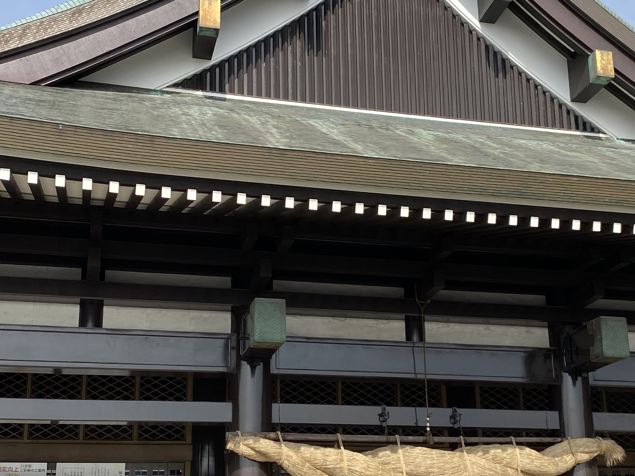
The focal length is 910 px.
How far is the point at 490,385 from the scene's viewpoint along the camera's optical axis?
640 inches

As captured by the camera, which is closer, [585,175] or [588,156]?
[585,175]

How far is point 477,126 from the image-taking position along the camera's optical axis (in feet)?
51.7

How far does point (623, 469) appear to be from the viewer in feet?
61.1

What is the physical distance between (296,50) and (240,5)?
1.15 metres

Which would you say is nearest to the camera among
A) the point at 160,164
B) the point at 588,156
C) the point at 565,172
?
the point at 160,164

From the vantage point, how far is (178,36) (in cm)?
1491

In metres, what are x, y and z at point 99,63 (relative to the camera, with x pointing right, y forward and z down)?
(-3.27, 14.11, -2.61)

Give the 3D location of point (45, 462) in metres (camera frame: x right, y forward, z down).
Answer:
(-4.63, 15.40, 3.83)

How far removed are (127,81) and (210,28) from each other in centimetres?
164

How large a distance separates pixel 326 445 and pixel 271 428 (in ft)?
7.36

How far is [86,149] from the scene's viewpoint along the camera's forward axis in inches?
389

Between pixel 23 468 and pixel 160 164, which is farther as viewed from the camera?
pixel 23 468

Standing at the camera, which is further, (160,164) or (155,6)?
(155,6)

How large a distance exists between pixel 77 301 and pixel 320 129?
411 centimetres

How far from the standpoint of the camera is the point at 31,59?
13829mm

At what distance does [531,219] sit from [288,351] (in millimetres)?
3690

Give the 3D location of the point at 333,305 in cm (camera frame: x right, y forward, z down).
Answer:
(23, 1260, 95)

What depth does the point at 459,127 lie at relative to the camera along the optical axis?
15.5 metres

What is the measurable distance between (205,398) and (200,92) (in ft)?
17.5

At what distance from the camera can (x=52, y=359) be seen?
11.6 m

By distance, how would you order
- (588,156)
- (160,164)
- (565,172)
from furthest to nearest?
1. (588,156)
2. (565,172)
3. (160,164)

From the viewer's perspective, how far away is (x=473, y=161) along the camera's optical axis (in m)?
11.9
